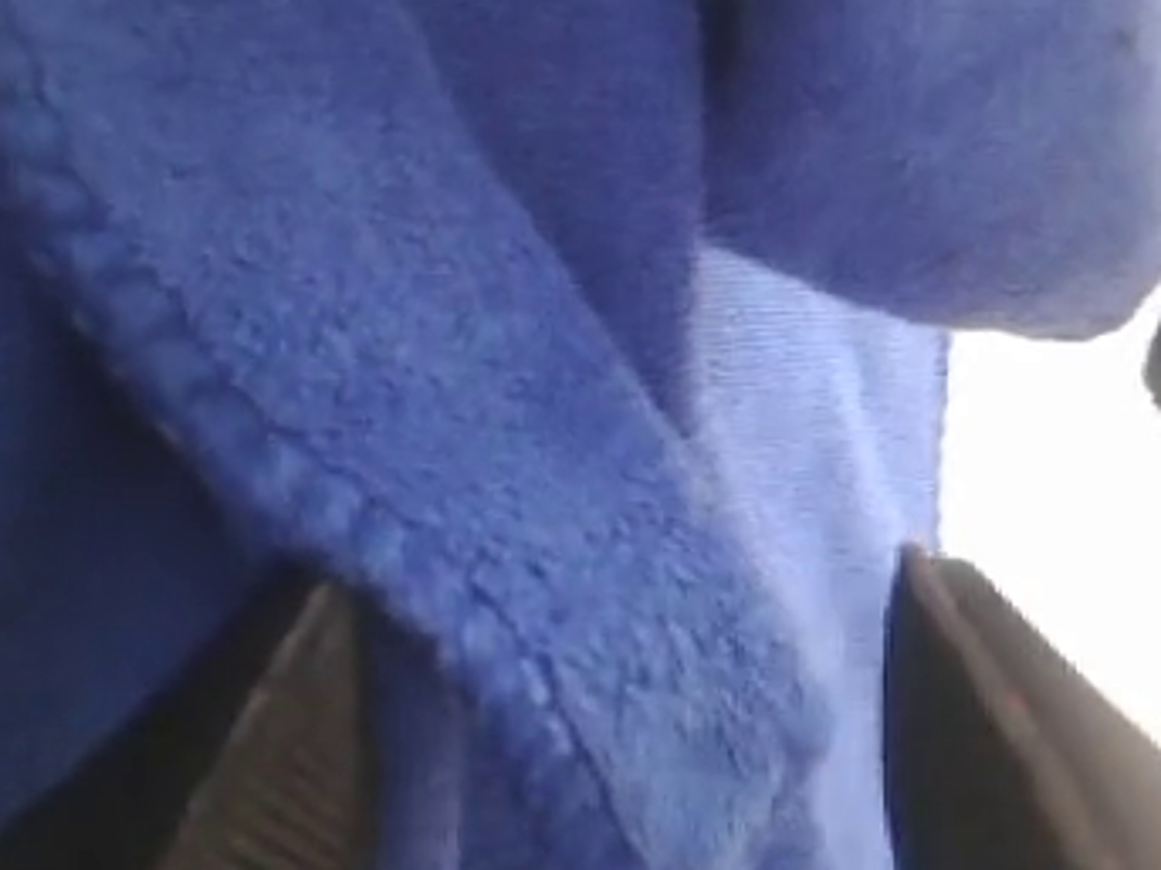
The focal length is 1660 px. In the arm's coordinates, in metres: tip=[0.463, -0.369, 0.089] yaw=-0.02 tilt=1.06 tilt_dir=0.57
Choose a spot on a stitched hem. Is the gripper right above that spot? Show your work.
Stitched hem: pixel (539, 661)
Where the gripper would land: (583, 674)
Gap right in the picture ≈ -0.005 m
Gap up in the picture ≈ 0.001 m
Picture right, in the arm's axes = (cos(yaw), sin(yaw)) = (cos(-0.02), sin(-0.02)) = (1.000, -0.020)
Picture up, in the arm's axes = (-sin(yaw), cos(yaw)) = (0.020, 1.000)
Move = gap right * picture right + gap up * picture up = -0.005 * (1.000, -0.020) + 0.001 * (0.020, 1.000) = (-0.005, 0.001) m
Goal = tip + move = (0.463, -0.369) + (-0.005, 0.001) = (0.458, -0.368) m
Distance to move = sqrt((-0.005)^2 + 0.001^2) = 0.005 m
Lined up (within 0.02 m)? 0.005 < 0.02, so yes
